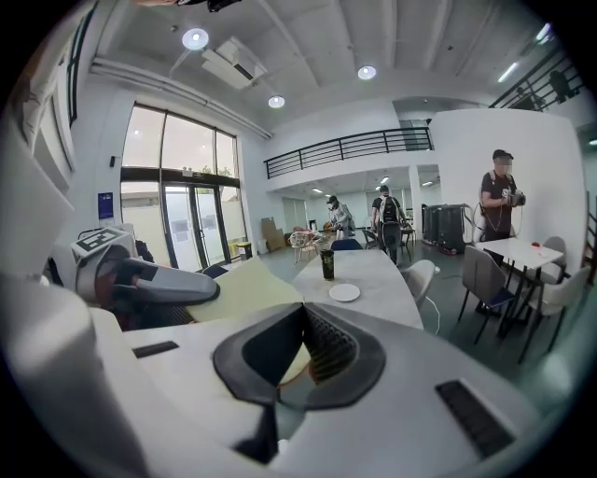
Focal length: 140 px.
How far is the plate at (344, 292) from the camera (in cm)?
70.0
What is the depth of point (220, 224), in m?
3.878
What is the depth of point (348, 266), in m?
1.016
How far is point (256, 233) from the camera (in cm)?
487.5
